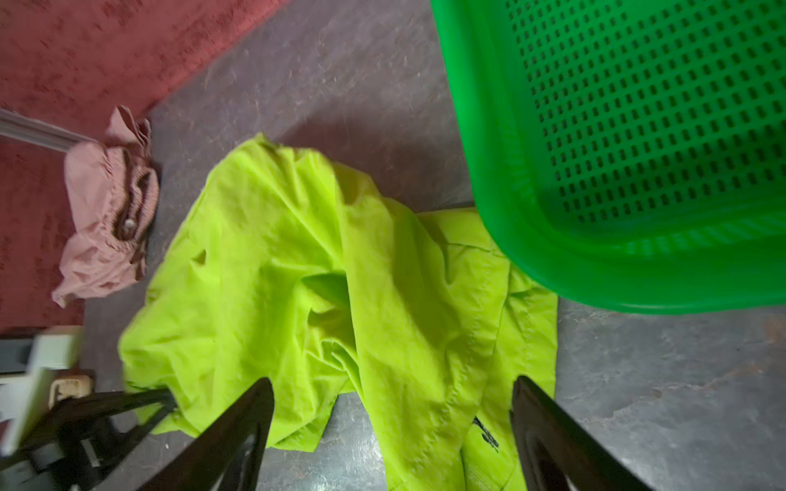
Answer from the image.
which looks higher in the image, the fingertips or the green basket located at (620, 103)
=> The green basket located at (620, 103).
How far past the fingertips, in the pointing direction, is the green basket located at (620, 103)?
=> 14.8 cm.
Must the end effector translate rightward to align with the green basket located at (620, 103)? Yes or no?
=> Yes.
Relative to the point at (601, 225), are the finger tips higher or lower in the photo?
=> Lower.
